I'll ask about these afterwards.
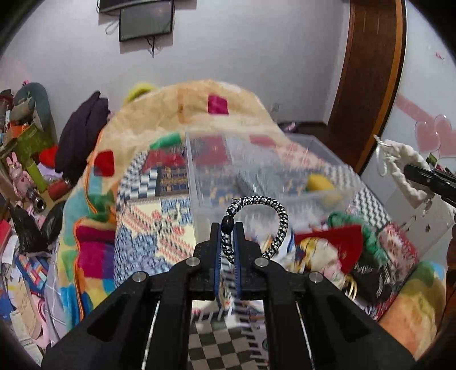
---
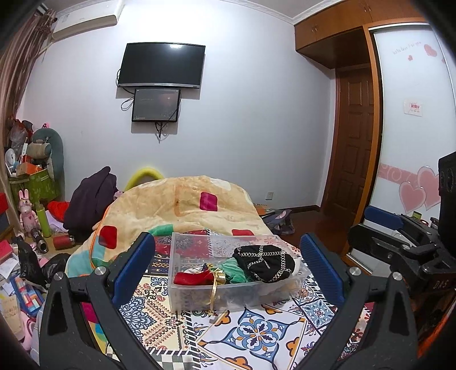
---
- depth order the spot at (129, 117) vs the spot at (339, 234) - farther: the spot at (339, 234)
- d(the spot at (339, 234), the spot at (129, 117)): 2.443m
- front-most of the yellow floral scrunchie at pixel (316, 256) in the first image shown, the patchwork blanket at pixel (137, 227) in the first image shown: the yellow floral scrunchie
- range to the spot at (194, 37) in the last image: 1.191m
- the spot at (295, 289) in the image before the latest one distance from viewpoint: 0.061m
